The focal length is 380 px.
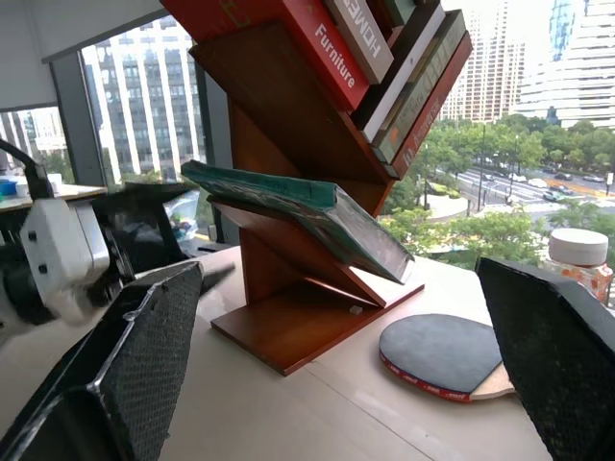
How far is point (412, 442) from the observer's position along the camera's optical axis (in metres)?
0.306

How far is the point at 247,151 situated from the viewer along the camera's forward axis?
496 millimetres

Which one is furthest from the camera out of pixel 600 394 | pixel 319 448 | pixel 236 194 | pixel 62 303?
pixel 236 194

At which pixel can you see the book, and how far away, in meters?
[307, 206], 0.291 meters

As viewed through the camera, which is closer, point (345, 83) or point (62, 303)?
point (62, 303)

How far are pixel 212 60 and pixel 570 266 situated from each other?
41.9 cm

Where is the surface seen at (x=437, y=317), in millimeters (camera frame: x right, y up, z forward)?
(158, -102, 451)

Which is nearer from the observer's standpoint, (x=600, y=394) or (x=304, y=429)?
(x=600, y=394)

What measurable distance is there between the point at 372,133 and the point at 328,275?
0.189 metres

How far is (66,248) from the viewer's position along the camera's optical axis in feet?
0.645

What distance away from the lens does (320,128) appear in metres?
0.417

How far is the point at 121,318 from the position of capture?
0.220 ft

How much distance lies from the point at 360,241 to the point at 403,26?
0.848ft

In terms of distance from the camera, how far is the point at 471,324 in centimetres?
43.1

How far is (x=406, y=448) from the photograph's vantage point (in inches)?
11.87

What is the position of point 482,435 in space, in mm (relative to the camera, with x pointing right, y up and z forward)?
(144, -165, 306)

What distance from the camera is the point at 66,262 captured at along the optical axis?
194mm

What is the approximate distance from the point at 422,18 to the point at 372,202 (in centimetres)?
21.8

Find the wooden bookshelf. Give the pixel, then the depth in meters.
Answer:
[287, 279], 0.569 meters
